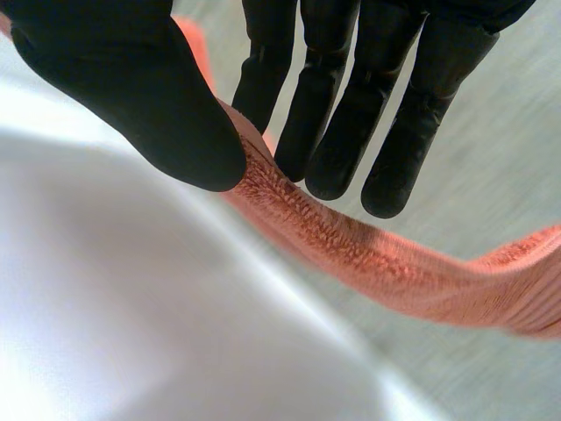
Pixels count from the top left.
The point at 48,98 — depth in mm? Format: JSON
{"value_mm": 741}
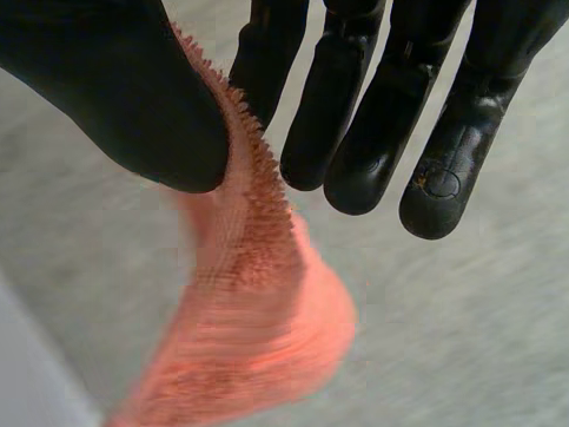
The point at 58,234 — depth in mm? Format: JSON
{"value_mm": 631}
